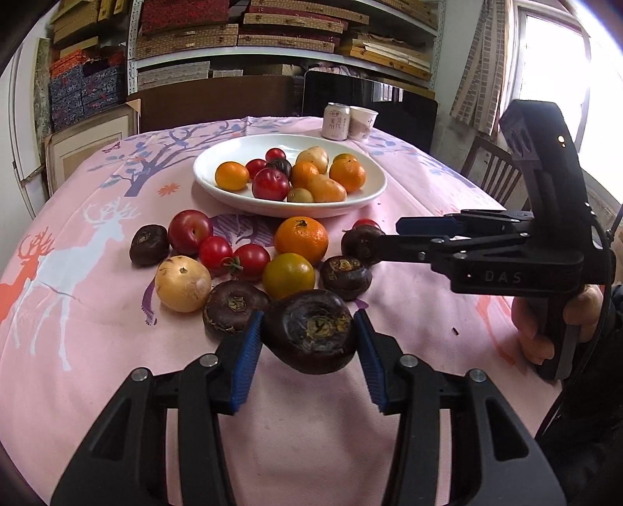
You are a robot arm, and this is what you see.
nearest to cam (point 116,286|point 313,422) ... Point 313,422
point 379,300 to point 313,422 dist ... 10.8 centimeters
point 463,155 z distance from camera ... 129.0 centimeters
direct distance point 463,155–point 116,286 ... 182.1 centimeters
depth excess of point 114,252 over point 191,301 ... 3.8 centimeters
viewer distance to point 379,300 ... 18.3 centimeters
estimated depth of point 267,290 ... 15.7 centimeters
